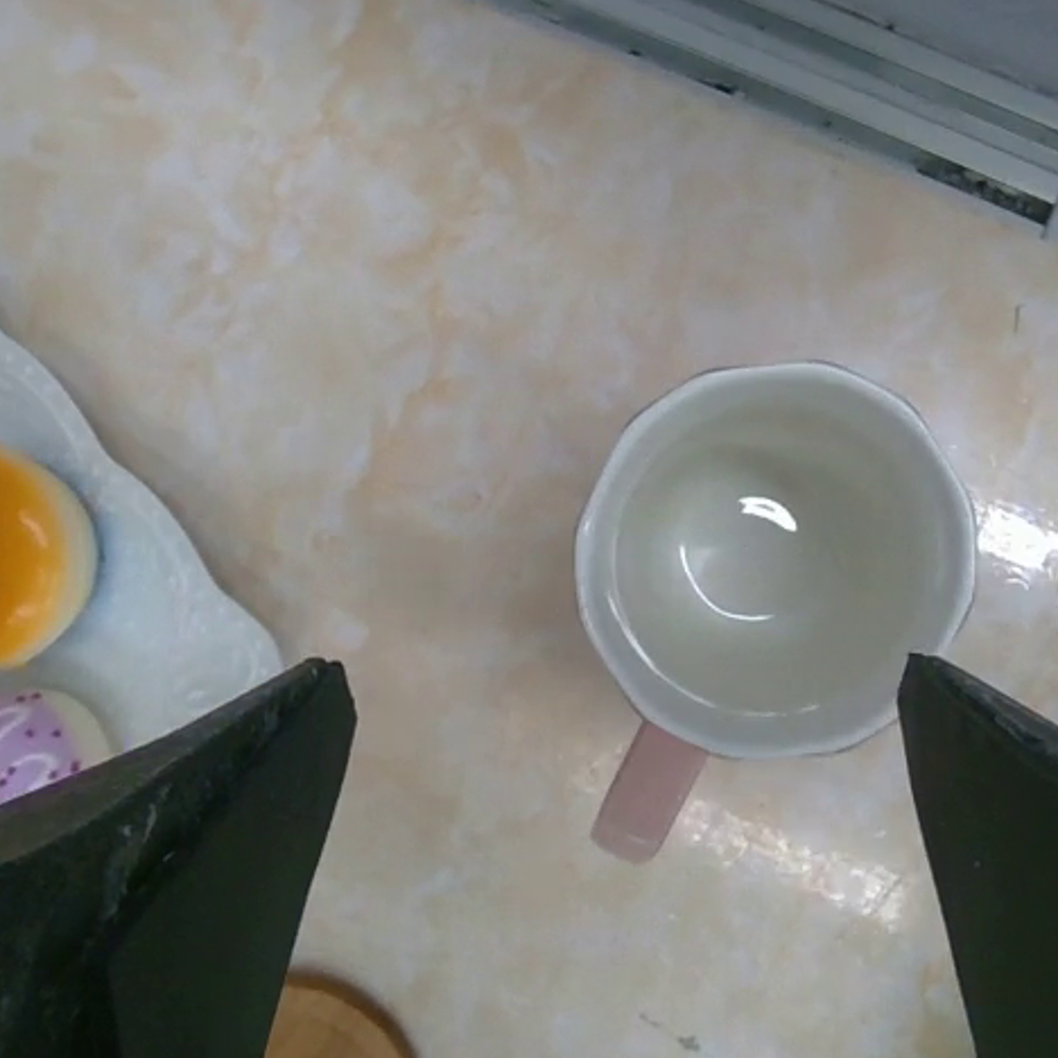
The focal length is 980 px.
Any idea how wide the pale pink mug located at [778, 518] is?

Approx. 0.083 m.

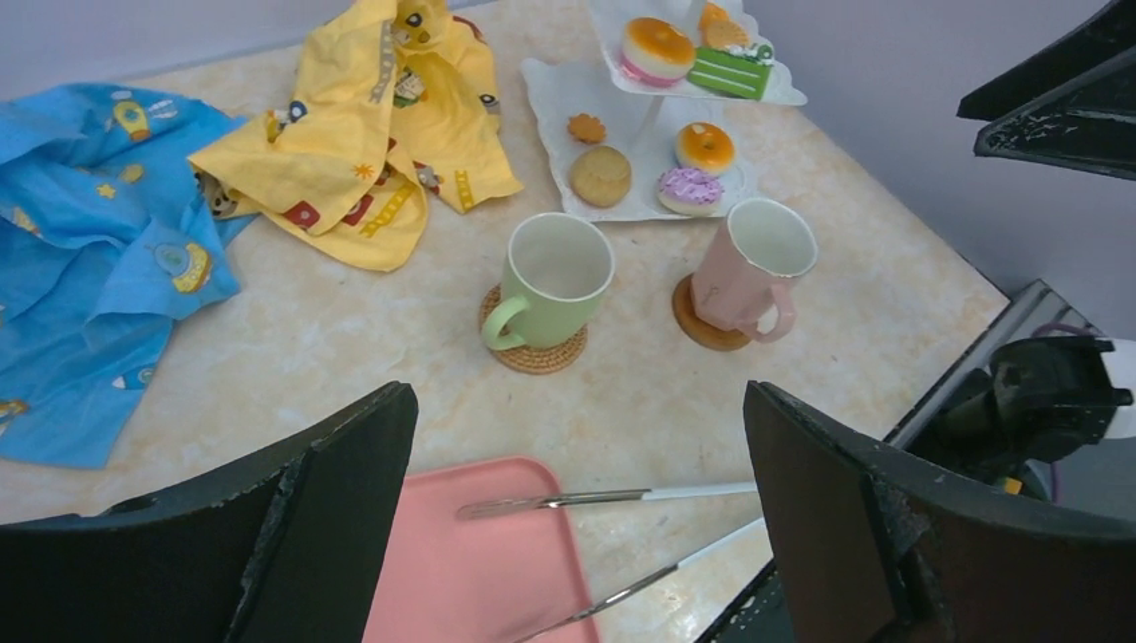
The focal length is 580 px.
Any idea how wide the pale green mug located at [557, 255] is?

Approx. 0.071 m.

